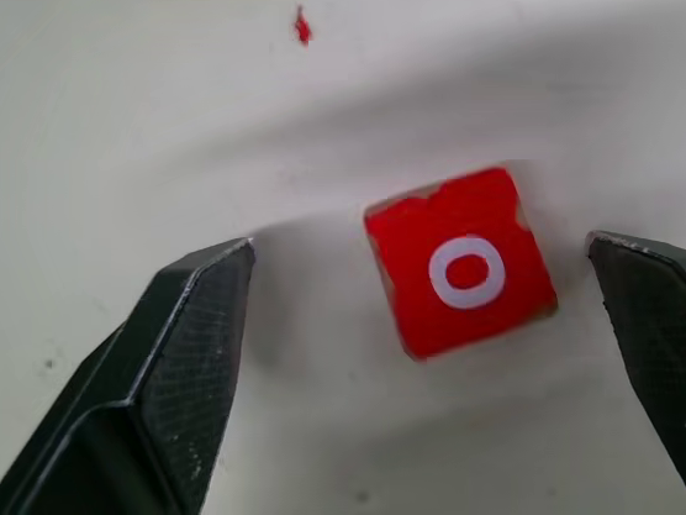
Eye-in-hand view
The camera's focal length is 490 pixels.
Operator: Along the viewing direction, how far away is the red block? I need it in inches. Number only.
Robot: 3.8
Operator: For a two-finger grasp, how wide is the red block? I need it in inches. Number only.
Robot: 1.2
